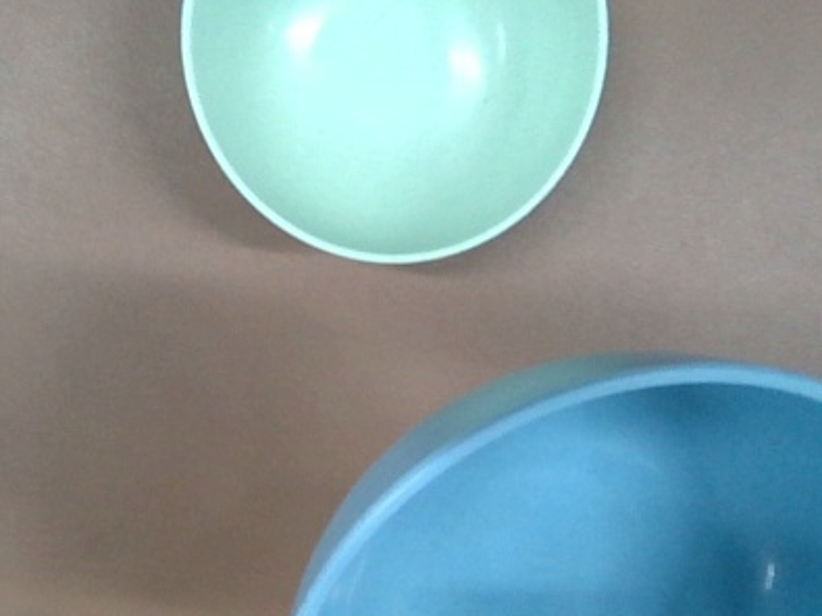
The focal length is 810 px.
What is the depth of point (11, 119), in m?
0.302
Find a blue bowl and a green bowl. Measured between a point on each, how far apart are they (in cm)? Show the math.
Blue bowl: at (671, 583), depth ≈ 19.0 cm
Green bowl: at (394, 63), depth ≈ 29.7 cm
Offset across the image ≈ 17.9 cm
Depth offset = 29.7 - 19.0 = 10.7 cm
Total distance = √(offset across the image² + depth offset²) = √(17.9² + 10.7²) = 20.9 cm
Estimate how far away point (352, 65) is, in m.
0.297
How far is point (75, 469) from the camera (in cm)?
33.6
